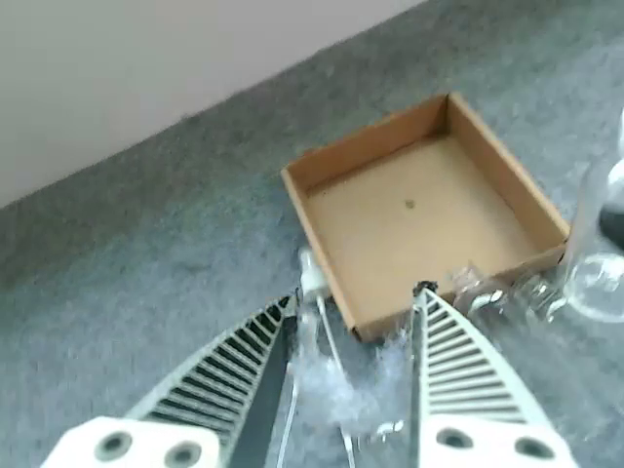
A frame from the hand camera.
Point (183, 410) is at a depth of 87 mm.
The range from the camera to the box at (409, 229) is 348 mm.
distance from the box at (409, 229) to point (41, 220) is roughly 383 mm
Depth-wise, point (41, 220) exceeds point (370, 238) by 115 mm.
